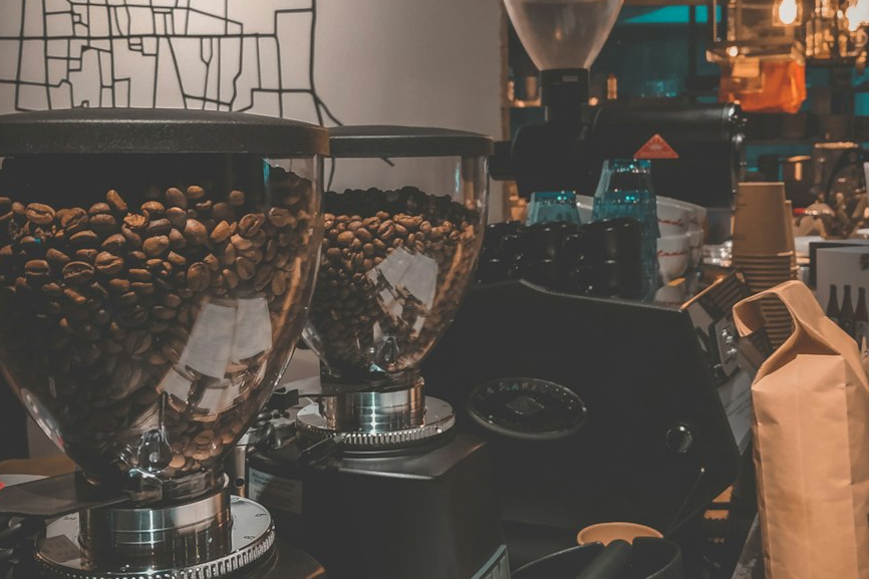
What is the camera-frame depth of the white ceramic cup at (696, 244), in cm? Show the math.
Opposite edges: (696, 225), (696, 267)
Actual span across the line of sight: about 6.5 cm
Span in pixels = 267 - 225 = 42 px
Focal length: about 970 px
Depth = focal length * actual span / span in pixels = 970 * 6.5 / 42 = 150.1 cm
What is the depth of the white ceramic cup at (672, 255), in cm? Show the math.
Opposite edges: (667, 235), (667, 284)
Actual span across the line of sight: about 6.9 cm
Span in pixels = 284 - 235 = 49 px
Depth = focal length * actual span / span in pixels = 970 * 6.9 / 49 = 136.6 cm
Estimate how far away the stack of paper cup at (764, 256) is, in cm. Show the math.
Opposite edges: (759, 182), (768, 351)
Actual span across the line of sight: about 30.8 cm
Span in pixels = sqrt((768 - 759)^2 + (351 - 182)^2) = 169 px
Depth = focal length * actual span / span in pixels = 970 * 30.8 / 169 = 176.8 cm
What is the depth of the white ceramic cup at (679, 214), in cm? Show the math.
Opposite edges: (657, 217), (702, 217)
Actual span across the line of sight: about 6.6 cm
Span in pixels = 702 - 657 = 45 px
Depth = focal length * actual span / span in pixels = 970 * 6.6 / 45 = 142.3 cm
